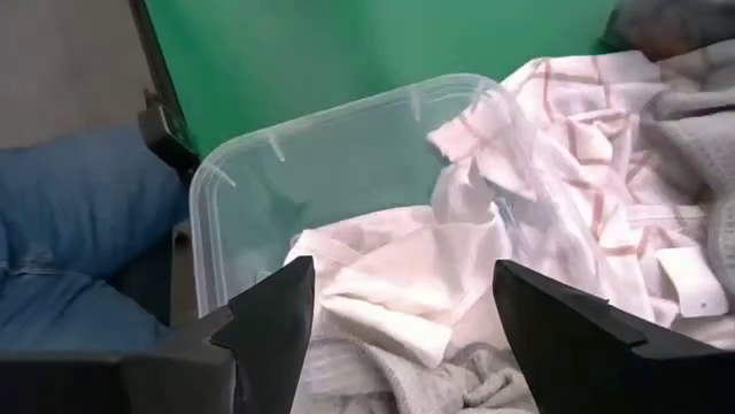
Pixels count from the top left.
what correction lines the end effector up with the grey waffle towel @ column 361, row 380? horizontal and vertical
[millimetres] Roughly is fine. Number only. Use signs: + is left and down.
[+15, +99]

Checking: how far is the grey waffle towel @ column 361, row 380 from my camera right now in millimetres? Roughly is fine. Number only.
197

